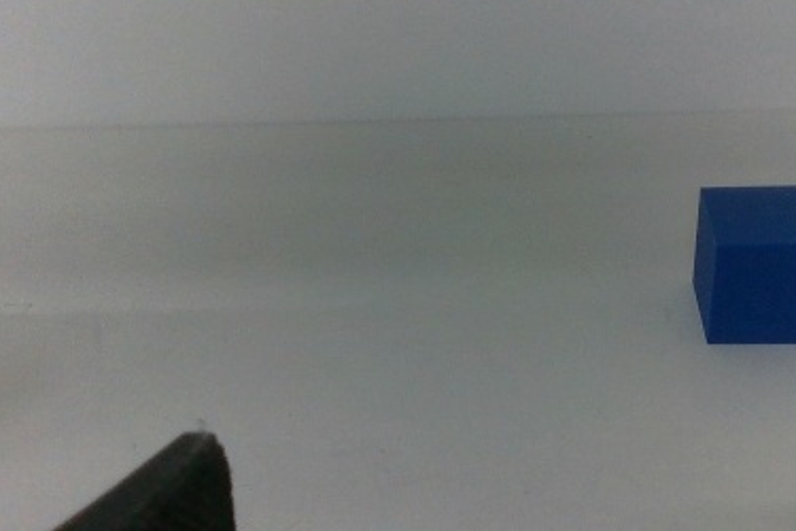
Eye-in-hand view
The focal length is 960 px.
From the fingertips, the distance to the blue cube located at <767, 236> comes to 11.6 in.
